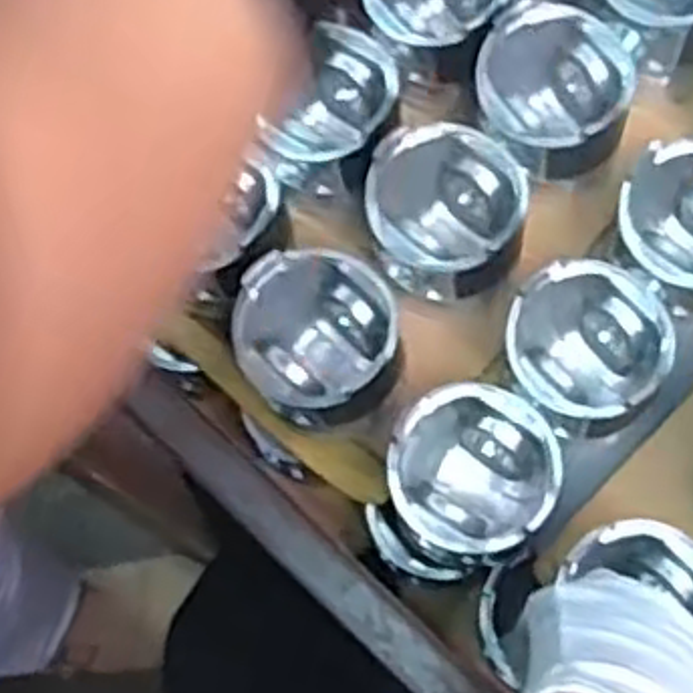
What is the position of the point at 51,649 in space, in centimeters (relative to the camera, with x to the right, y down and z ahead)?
(-25.2, 26.0, 101.8)

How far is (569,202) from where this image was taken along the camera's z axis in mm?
682

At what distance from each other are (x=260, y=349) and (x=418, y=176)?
131 mm

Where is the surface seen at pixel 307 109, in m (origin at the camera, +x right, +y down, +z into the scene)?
(-0.022, -0.138, 0.686)

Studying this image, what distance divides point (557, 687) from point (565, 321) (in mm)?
273

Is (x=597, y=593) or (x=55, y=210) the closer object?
(x=55, y=210)

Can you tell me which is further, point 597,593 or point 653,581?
point 653,581

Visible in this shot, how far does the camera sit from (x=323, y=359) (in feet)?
2.13

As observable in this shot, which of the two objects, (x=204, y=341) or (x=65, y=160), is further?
(x=204, y=341)

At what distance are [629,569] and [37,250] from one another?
0.42m

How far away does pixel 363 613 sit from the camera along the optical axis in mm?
449

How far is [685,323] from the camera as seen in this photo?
63.0 cm

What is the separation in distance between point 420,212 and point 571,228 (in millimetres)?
97

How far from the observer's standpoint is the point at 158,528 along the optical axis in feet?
3.58

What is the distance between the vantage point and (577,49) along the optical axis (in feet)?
2.08

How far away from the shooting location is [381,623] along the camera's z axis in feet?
1.48

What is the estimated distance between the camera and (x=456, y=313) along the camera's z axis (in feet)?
2.15

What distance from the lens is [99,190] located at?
217 mm

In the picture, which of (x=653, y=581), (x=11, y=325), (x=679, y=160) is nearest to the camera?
(x=11, y=325)

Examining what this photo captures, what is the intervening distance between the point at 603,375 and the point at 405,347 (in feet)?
0.36

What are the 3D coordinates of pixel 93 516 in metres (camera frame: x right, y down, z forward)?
(-0.224, 0.152, 1.059)

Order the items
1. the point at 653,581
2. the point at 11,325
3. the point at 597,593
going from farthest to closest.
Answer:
1. the point at 653,581
2. the point at 597,593
3. the point at 11,325

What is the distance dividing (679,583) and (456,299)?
19.8cm
